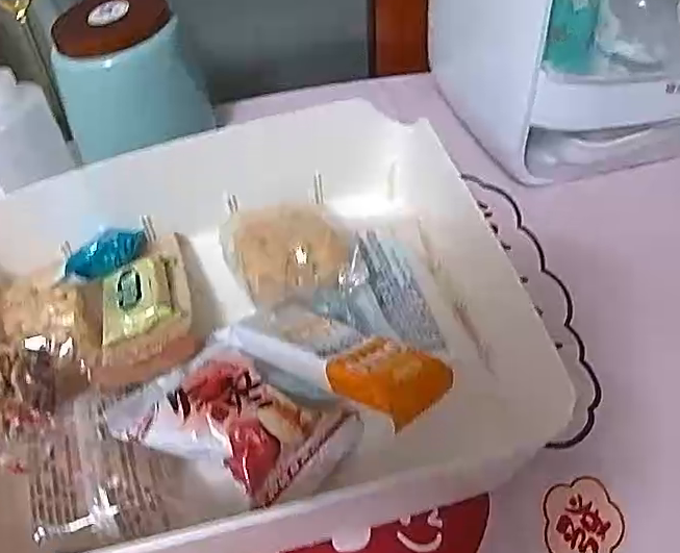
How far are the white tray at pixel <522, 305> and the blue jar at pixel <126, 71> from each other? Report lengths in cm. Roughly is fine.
~30 cm

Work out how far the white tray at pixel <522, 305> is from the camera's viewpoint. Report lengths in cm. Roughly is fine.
~31 cm

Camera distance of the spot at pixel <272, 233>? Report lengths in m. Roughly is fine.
~0.37 m

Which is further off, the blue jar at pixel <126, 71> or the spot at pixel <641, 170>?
the spot at pixel <641, 170>

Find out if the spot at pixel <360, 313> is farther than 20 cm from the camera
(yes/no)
yes

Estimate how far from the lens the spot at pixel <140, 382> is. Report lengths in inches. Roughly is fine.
~13 in

